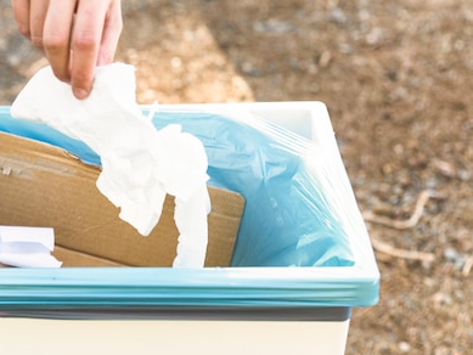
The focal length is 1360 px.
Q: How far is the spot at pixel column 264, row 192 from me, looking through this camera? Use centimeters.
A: 117.4
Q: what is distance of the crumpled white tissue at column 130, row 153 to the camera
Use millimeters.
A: 1050
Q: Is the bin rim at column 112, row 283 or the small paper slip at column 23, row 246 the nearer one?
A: bin rim
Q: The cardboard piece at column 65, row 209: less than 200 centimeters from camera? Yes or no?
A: yes
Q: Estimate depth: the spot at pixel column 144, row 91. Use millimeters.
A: 1960
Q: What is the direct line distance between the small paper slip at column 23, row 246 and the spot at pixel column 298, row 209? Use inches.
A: 9.0
